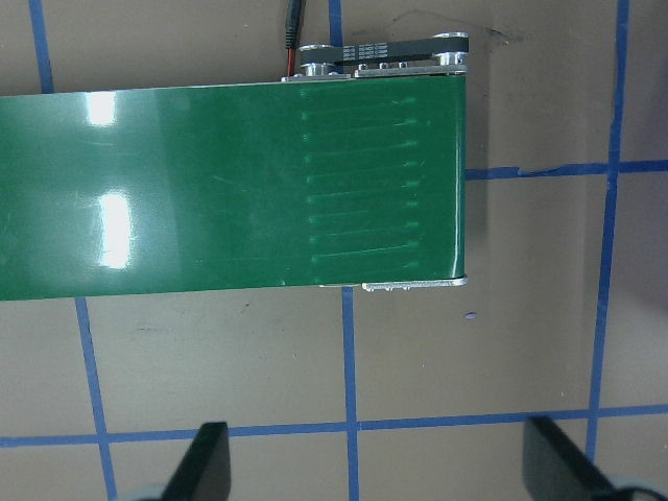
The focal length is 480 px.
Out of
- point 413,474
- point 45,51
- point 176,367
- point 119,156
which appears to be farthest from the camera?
point 413,474

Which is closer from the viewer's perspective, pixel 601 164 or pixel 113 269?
pixel 113 269

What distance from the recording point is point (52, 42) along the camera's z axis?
0.395 meters

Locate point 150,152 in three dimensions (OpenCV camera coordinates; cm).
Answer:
(-13.8, -6.9, 35.1)

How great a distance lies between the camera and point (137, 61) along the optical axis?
39.9cm

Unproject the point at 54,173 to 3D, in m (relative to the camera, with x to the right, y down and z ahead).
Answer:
(-0.209, -0.054, 0.352)

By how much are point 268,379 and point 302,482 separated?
0.118 m

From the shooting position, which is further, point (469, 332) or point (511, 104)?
point (469, 332)

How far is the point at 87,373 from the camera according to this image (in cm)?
45.7

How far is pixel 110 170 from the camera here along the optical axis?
353 mm

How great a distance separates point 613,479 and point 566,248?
0.256 m

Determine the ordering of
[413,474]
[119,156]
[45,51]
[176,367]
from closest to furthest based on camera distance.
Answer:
[119,156] < [45,51] < [176,367] < [413,474]

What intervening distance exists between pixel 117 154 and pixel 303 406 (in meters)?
0.282

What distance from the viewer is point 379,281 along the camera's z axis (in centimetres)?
37.0

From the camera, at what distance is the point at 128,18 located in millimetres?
392

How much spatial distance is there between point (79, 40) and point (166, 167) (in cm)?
14.8

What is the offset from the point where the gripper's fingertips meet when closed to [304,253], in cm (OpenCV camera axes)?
(-3.8, -5.6, 20.6)

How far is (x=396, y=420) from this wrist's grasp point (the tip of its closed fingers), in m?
0.337

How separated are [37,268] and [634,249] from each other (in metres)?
0.507

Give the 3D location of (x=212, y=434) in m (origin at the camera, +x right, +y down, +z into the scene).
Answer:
(-0.036, 0.052, 0.134)

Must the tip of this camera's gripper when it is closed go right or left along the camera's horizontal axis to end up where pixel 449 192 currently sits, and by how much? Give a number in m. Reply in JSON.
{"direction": "right", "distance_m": 0.071}

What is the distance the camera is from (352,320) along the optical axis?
17.82 inches

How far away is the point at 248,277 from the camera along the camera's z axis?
36.8cm

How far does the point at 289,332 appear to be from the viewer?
0.454m

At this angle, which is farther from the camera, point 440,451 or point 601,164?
point 440,451

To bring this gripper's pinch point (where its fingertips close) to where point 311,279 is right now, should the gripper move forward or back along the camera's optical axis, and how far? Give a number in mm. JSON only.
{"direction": "forward", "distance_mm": 209}
